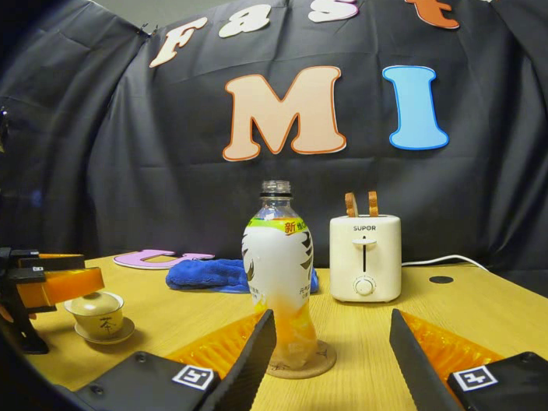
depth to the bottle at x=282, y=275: 0.164 m
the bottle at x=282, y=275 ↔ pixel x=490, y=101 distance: 0.686 m
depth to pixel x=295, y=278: 0.166 m
